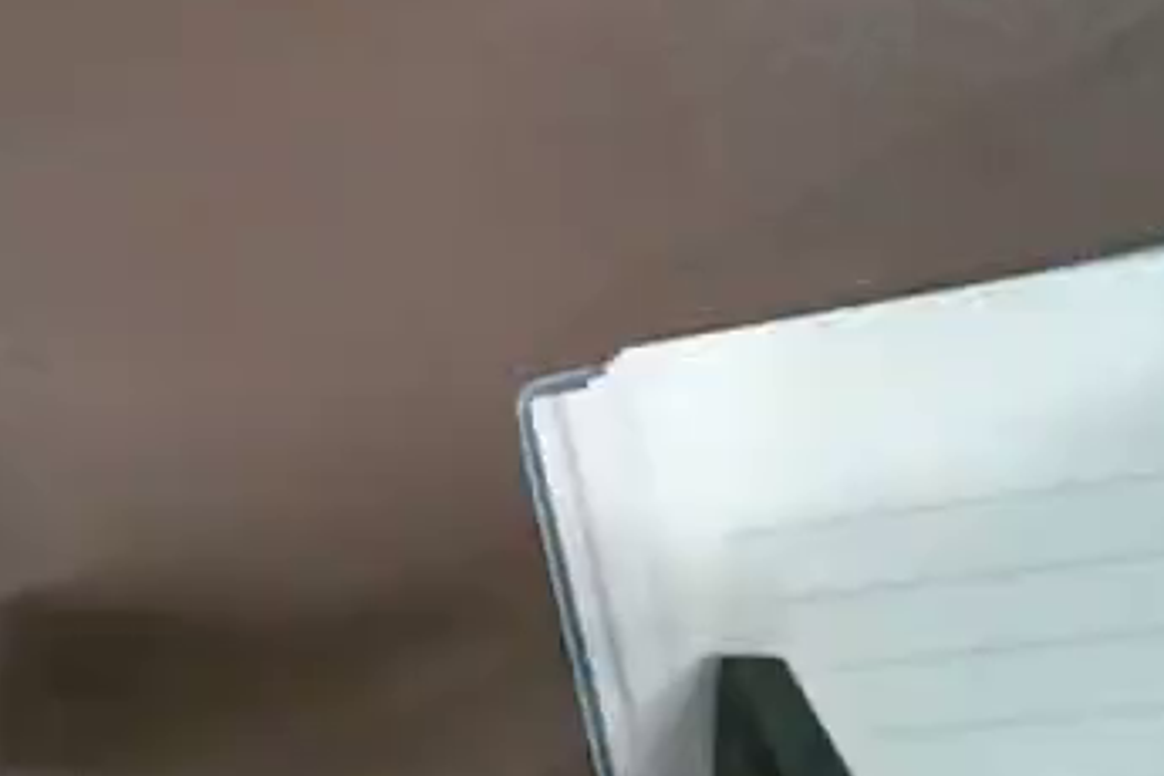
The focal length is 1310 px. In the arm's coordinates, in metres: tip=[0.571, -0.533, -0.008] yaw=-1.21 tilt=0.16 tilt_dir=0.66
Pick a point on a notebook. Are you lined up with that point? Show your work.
Notebook: at (1098, 544)
Where the gripper would land: (334, 669)
Error right in the image ≈ 0.084 m
Error up in the image ≈ 0.018 m
Image right, in the arm's axes = (cos(yaw), sin(yaw)) = (cos(-1.21), sin(-1.21)) = (0.353, -0.936)
Image up, in the arm's axes = (-sin(yaw), cos(yaw)) = (0.936, 0.353)
Move = error right * image right + error up * image up = 0.084 * (0.353, -0.936) + 0.018 * (0.936, 0.353) = (0.046, -0.072) m
New position = tip + move = (0.571, -0.533) + (0.046, -0.072) = (0.617, -0.605) m
Distance to move = sqrt(0.046^2 + (-0.072)^2) = 0.085 m
Lined up (within 0.02 m)? 0.085 >= 0.02, so no
